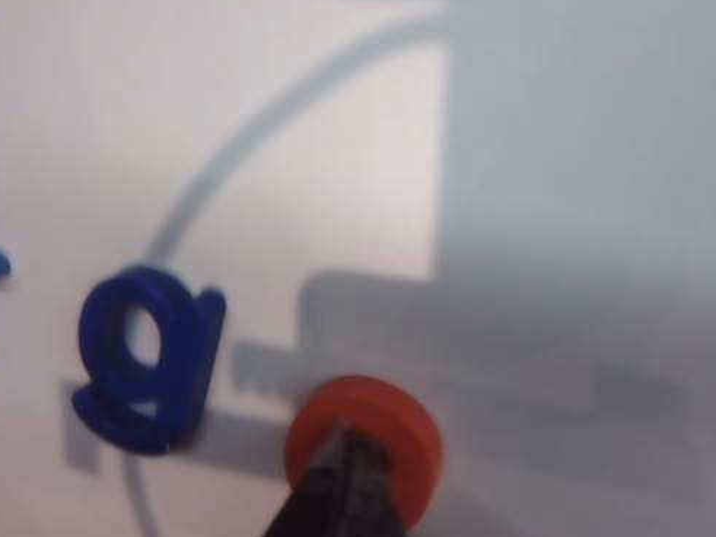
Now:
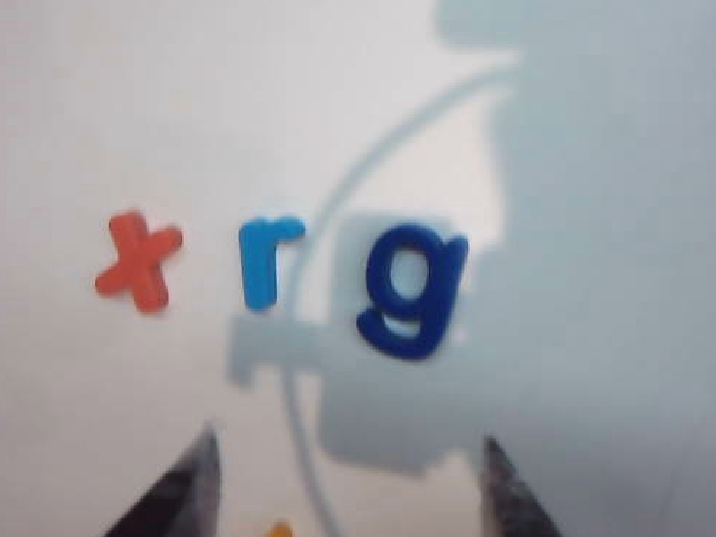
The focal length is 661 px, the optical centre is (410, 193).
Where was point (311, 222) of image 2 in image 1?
[22, 255]
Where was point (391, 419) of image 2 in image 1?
[142, 518]
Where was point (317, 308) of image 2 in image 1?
[38, 371]
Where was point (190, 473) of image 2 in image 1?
on the gripper
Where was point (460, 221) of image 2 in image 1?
[213, 263]
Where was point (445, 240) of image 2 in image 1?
[194, 291]
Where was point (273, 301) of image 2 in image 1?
out of view
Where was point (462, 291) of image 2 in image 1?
[222, 360]
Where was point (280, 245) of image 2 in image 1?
out of view
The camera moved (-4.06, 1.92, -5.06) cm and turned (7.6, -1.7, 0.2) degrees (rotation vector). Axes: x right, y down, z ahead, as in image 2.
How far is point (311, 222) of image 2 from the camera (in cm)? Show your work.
In image 1: (22, 255)
Lens distortion: small
With the camera's turn undone = (22, 255) rotated by (-7.6, 1.7, -0.2) degrees = (40, 345)
Parallax in x = 40 - 311 = -271 px
Pixels from centre = 40 - 410 = -370 px
Depth = (focal length * move right - pixels from centre * move ahead) / parallax = (661 * (-4.06) - (-370) * (-5.06)) / (-271) = (-2683.66 - 1872.2) / (-271) = -4555.86 / (-271) = 16.8 cm
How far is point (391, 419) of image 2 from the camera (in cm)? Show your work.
In image 1: (142, 518)
Lens distortion: small
With the camera's turn undone = (142, 518) rotated by (-7.6, 1.7, -0.2) degrees = (146, 631)
Parallax in x = 146 - 391 = -245 px
Pixels from centre = 146 - 410 = -264 px
Depth = (focal length * move right - pixels from centre * move ahead) / parallax = (661 * (-4.06) - (-264) * (-5.06)) / (-245) = (-2683.66 - 1335.84) / (-245) = -4019.5 / (-245) = 16.4 cm
